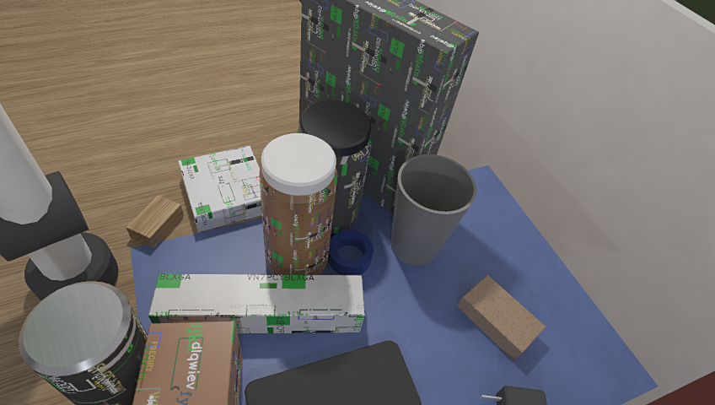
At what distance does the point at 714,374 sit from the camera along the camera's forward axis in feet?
4.589

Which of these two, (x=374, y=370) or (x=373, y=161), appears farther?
(x=373, y=161)

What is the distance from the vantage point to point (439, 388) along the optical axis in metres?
0.418

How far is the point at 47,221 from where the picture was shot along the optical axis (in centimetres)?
35.0

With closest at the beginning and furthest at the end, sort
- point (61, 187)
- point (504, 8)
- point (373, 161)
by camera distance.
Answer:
1. point (61, 187)
2. point (373, 161)
3. point (504, 8)

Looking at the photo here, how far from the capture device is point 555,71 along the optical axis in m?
0.769

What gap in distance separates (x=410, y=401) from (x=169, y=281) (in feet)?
0.791

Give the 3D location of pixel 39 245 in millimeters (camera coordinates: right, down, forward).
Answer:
(-251, 34, 358)

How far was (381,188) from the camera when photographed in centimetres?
53.1

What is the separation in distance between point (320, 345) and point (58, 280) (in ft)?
0.798

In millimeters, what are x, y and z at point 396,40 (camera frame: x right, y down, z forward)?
(34, -143, 398)

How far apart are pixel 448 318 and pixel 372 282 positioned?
0.086 m

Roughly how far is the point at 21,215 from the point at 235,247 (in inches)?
7.78

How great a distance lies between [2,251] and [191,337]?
15.5cm

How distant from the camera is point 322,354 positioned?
42.6cm

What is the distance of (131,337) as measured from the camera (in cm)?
30.9

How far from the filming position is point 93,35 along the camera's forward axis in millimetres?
706

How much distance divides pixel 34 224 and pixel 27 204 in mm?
22

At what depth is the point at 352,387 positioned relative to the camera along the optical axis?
0.402 m

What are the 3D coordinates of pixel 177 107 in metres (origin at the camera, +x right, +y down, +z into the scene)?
(-0.247, -0.130, 0.622)

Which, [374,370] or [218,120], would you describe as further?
[218,120]

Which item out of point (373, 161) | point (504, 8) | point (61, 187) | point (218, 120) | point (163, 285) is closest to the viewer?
point (61, 187)
